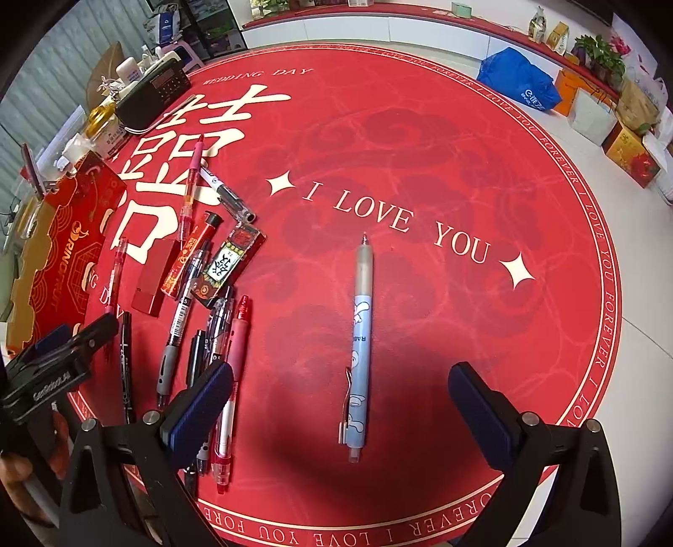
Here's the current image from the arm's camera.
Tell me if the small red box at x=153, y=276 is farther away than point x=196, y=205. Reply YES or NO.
NO
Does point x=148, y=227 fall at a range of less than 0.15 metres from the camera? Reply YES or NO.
NO
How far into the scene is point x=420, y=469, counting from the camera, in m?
0.120 metres
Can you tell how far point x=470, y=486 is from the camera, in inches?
4.3 inches
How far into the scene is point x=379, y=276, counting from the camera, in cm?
16.1 centimetres
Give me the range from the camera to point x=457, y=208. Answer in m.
0.169 metres
